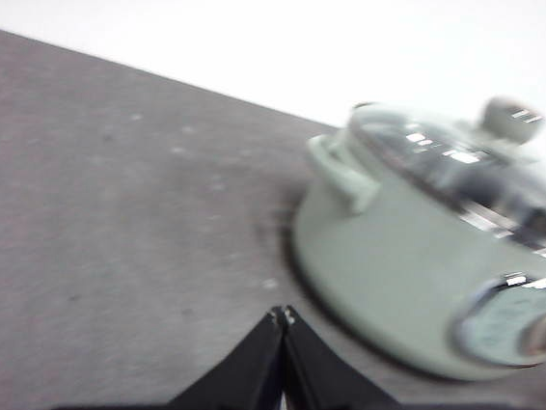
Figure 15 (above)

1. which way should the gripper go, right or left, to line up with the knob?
Right
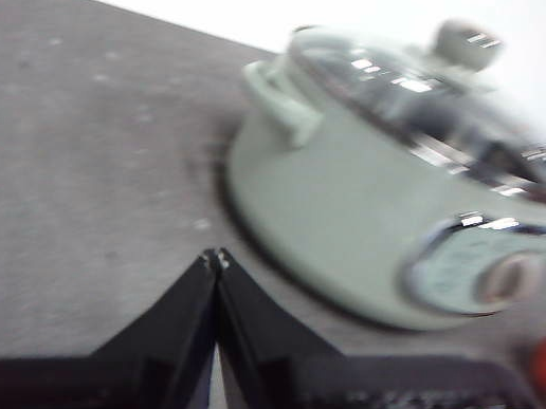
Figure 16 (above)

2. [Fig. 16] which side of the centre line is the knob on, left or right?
Right
